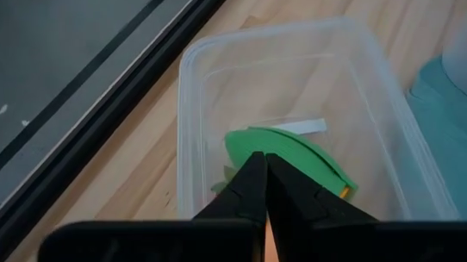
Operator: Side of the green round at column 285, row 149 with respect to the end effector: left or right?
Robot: Right
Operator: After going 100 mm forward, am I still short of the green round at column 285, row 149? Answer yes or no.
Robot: No
